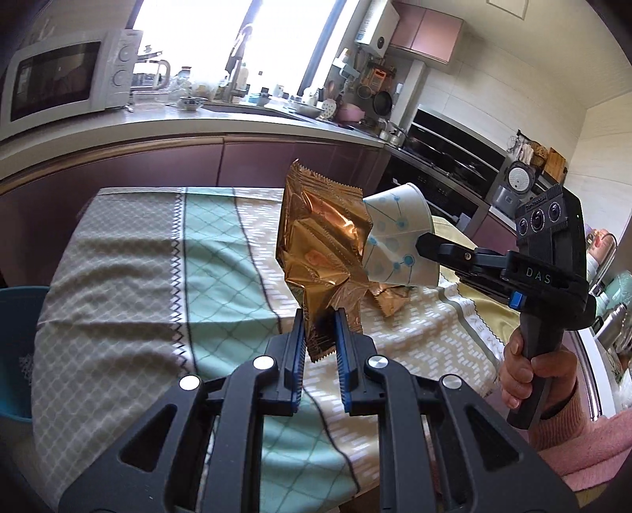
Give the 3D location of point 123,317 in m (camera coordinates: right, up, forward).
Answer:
(-0.171, -0.055, 0.157)

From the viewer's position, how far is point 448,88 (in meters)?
1.598

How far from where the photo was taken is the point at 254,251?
0.992 feet

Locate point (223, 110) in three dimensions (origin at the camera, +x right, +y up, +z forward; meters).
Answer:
(-0.453, 0.684, 0.943)

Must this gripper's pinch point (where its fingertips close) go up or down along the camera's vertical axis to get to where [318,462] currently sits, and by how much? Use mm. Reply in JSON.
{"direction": "down", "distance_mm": 114}

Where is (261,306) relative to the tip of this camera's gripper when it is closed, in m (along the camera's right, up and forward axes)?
(-0.058, -0.017, 0.106)

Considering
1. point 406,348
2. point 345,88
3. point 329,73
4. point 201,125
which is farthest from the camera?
point 345,88

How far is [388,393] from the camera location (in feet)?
0.210

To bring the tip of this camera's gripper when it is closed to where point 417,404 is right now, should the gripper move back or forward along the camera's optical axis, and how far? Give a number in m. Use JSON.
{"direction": "back", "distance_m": 0.073}

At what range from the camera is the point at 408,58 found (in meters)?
1.621

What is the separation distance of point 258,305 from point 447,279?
35.9 centimetres

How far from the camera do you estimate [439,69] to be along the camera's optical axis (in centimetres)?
154.1

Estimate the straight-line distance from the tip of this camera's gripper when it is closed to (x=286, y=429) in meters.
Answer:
0.100

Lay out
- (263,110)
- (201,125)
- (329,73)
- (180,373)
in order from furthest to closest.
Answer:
1. (329,73)
2. (263,110)
3. (201,125)
4. (180,373)

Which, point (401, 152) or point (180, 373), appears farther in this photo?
point (401, 152)

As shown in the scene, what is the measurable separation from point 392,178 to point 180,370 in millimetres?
1822

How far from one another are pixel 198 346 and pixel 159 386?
52 mm

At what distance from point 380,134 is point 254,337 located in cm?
213.7

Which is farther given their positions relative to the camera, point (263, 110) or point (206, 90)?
point (263, 110)

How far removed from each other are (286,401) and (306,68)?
2.043 metres

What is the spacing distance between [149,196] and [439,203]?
1.778 m

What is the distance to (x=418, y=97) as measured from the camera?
178.4cm

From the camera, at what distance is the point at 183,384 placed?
0.200 feet

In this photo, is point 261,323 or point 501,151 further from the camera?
point 501,151

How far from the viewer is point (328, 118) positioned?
5.464 feet

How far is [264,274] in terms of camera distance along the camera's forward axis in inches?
10.85

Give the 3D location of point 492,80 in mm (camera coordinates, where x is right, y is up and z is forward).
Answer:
(1573, 1583, 1335)
